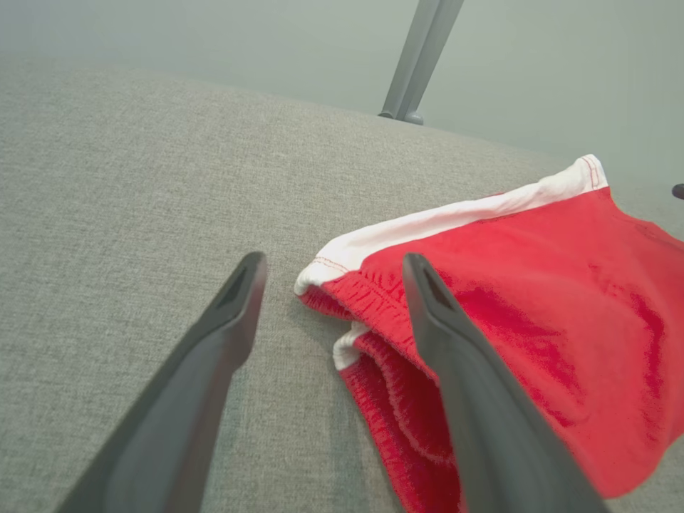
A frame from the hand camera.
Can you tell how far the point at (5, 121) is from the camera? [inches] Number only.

7.9

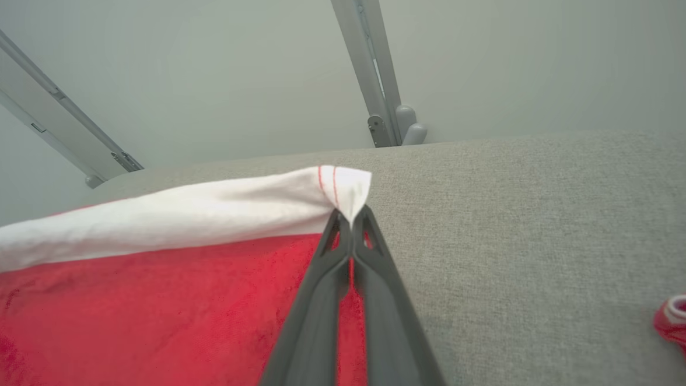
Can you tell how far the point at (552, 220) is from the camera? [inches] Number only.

7.4

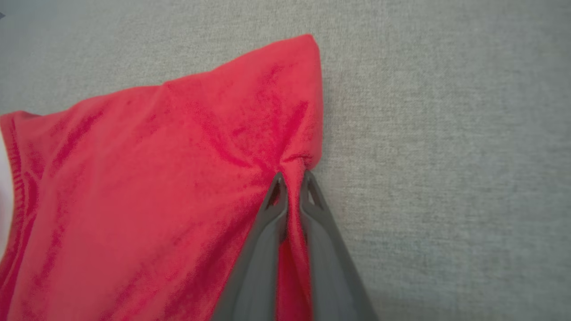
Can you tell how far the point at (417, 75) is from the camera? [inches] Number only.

4.5

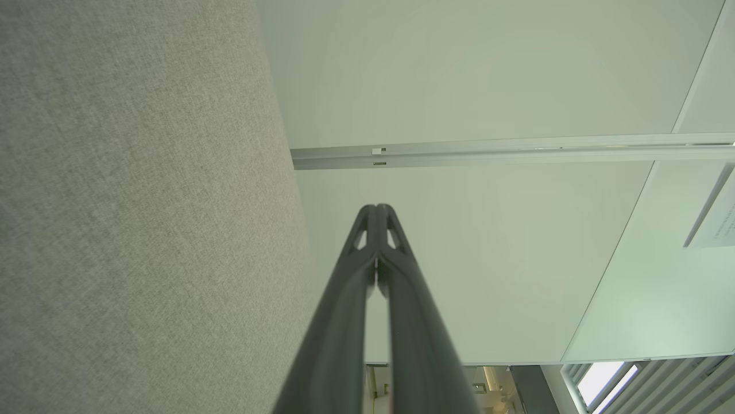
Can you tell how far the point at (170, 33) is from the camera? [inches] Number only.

6.9

